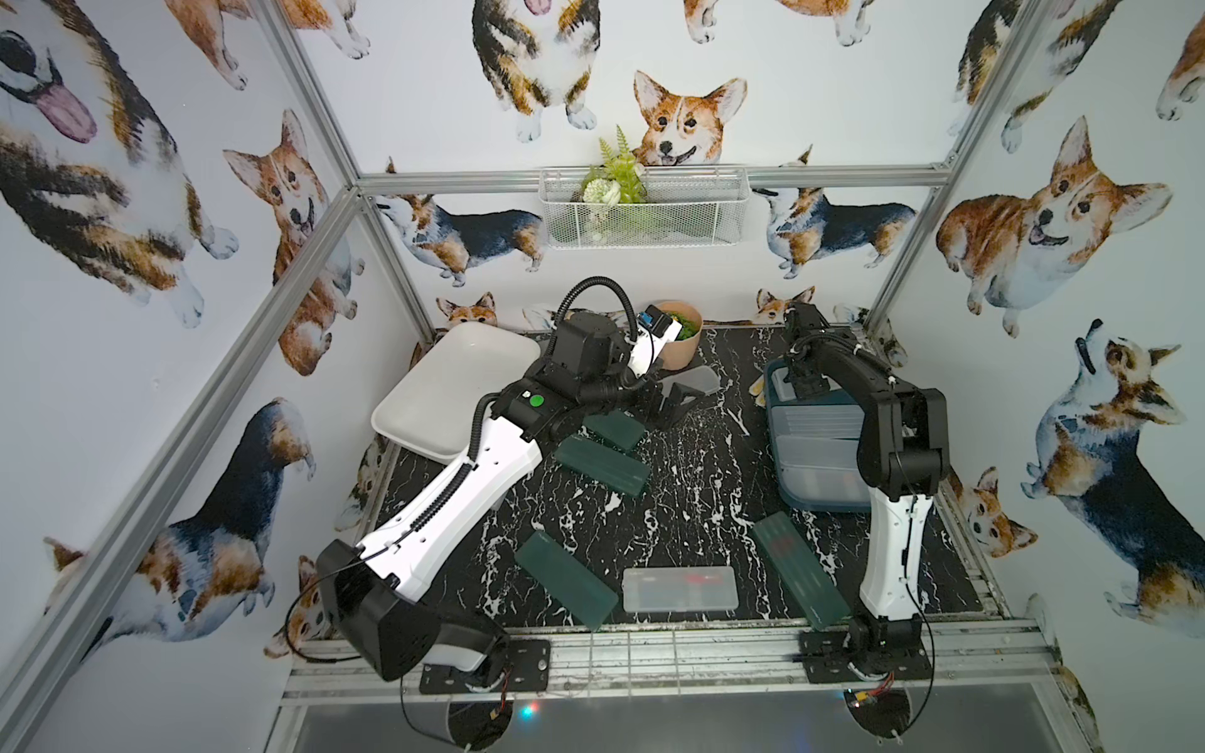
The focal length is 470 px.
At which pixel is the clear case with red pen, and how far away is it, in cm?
(701, 588), 82.4 cm
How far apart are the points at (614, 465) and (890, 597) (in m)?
0.53
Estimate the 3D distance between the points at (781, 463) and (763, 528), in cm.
13.8
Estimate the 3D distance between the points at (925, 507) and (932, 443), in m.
0.09
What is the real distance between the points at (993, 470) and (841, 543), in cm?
31.9
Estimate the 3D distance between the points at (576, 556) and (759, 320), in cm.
77.3
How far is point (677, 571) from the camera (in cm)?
85.0
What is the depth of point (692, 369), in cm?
114.0
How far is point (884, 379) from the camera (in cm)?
63.9
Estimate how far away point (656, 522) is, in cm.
91.0
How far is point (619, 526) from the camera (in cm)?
90.1
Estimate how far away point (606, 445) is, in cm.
101.5
